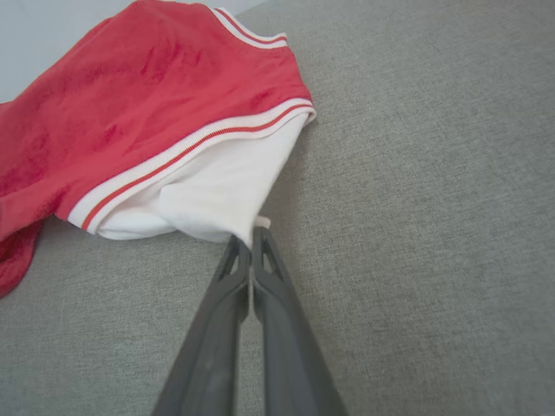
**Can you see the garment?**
Yes

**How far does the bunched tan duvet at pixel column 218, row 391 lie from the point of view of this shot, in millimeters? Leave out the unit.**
No bunched tan duvet in this image

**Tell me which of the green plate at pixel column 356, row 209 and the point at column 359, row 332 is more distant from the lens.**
Green plate not visible

